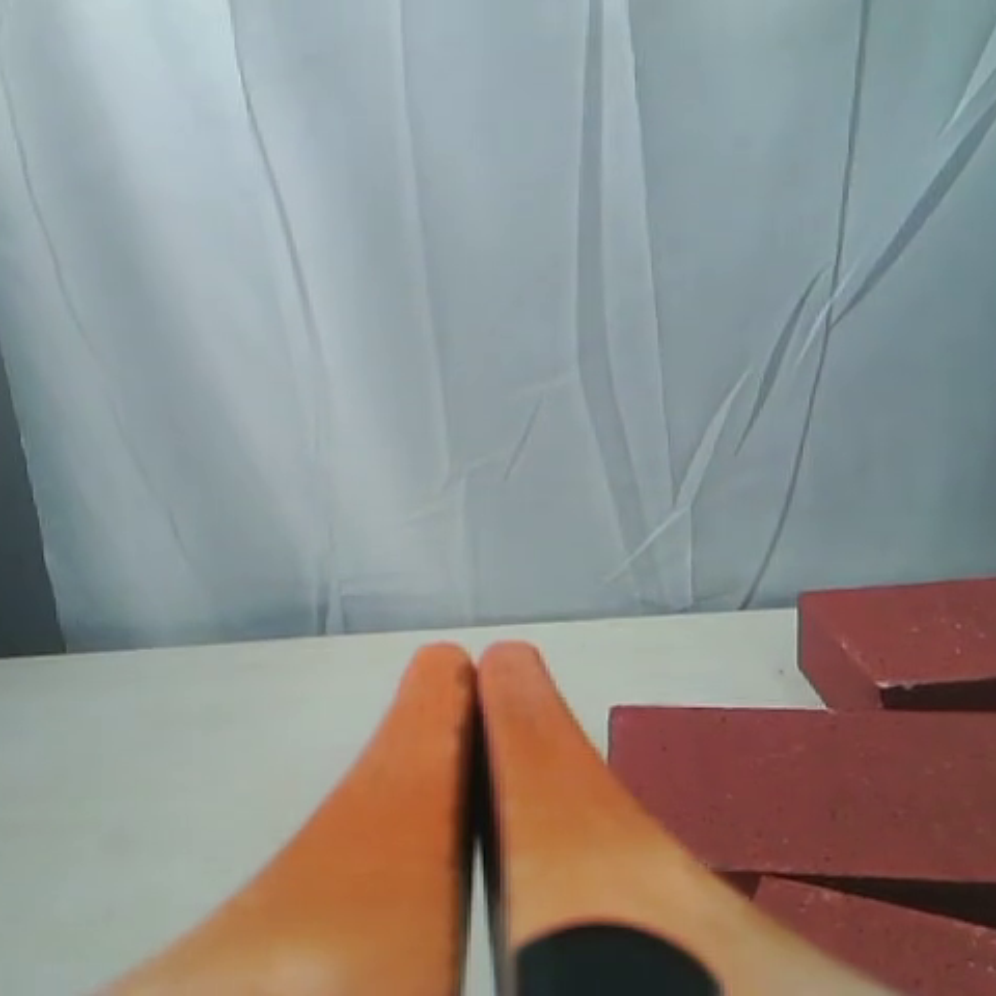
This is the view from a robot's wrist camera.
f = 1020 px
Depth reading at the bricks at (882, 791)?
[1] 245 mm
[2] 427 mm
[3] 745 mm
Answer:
2
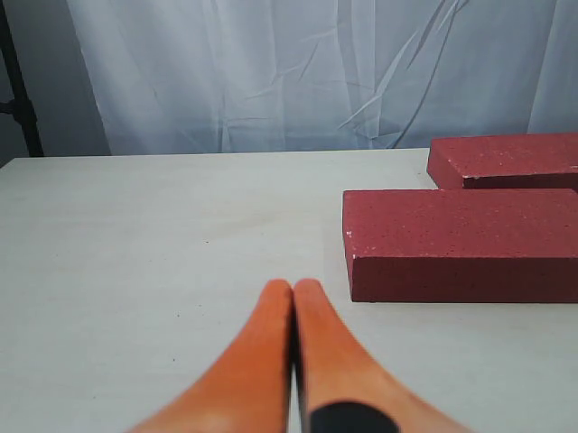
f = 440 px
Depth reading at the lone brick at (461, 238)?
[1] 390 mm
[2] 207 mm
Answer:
1
